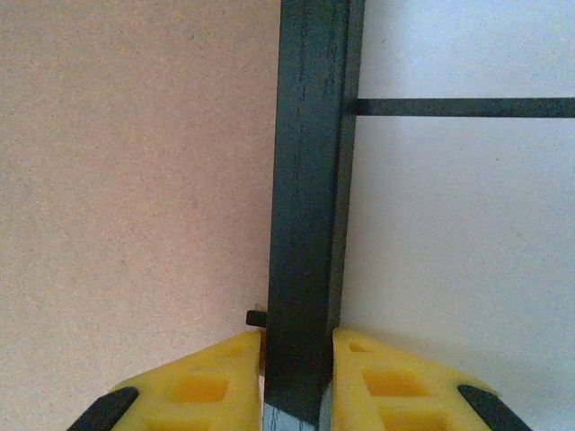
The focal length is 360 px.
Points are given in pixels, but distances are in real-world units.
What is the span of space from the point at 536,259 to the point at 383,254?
3.3cm

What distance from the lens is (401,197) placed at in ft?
0.279

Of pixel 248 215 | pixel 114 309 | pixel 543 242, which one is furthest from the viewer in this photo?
pixel 114 309

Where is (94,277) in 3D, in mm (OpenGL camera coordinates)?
(-70, -21, -128)

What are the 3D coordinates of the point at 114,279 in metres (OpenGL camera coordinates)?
(-0.061, -0.021, -0.124)

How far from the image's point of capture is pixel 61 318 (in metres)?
0.138

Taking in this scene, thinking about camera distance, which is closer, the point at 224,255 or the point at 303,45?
the point at 303,45

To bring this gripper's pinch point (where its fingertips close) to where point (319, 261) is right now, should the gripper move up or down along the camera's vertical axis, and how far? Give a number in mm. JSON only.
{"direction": "up", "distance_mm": 25}

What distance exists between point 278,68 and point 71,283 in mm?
112

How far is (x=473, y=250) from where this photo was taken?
8.1cm

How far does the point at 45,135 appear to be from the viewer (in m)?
0.127

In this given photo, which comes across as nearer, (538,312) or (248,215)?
(538,312)

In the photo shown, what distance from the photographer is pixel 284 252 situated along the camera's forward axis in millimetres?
86

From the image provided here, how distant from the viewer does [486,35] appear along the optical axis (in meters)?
0.074

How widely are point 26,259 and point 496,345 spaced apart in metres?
0.165

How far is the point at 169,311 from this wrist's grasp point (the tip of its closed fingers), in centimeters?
4.7

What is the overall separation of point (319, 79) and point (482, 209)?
4.6 centimetres

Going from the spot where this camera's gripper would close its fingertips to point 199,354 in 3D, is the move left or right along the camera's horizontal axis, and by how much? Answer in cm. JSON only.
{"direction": "left", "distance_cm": 2.1}

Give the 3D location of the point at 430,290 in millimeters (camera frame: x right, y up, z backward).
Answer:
(35, -17, -85)

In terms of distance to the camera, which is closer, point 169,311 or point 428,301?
point 428,301

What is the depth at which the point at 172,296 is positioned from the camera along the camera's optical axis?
11.5 cm

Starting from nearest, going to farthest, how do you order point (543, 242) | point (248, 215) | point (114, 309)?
1. point (543, 242)
2. point (248, 215)
3. point (114, 309)

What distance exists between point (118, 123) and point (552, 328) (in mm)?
131

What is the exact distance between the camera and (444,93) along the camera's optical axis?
7.8 centimetres

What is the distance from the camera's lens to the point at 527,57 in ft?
0.236

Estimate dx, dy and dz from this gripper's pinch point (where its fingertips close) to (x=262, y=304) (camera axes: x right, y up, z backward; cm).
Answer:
(-0.9, 1.0, -1.0)

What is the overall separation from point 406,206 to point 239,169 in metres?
0.046
